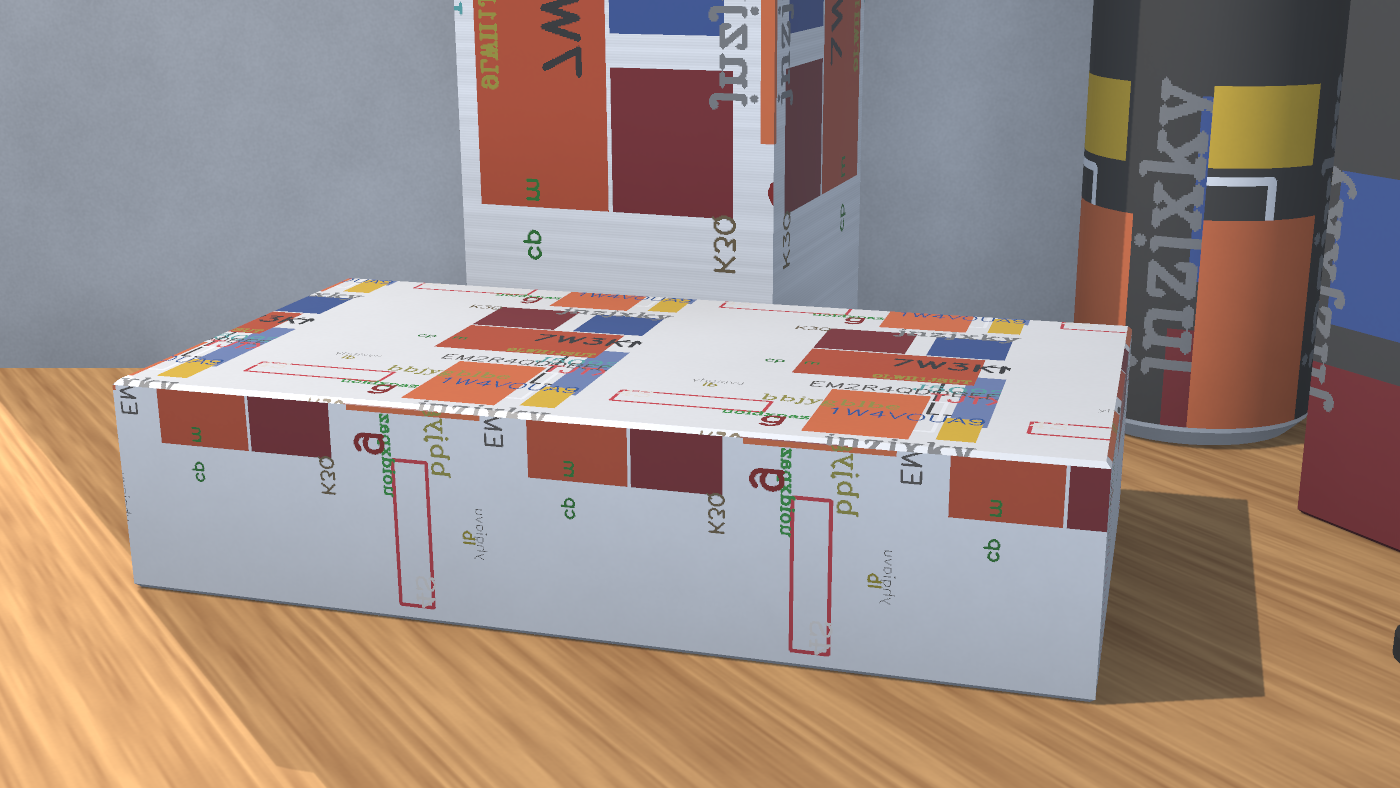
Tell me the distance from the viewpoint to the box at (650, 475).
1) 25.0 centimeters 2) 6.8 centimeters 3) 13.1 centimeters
1)
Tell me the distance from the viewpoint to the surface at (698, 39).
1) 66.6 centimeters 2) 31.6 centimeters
2)
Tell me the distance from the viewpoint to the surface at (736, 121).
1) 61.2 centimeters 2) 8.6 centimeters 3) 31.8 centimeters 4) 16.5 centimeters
3)
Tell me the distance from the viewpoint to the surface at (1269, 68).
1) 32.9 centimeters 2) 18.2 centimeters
1)
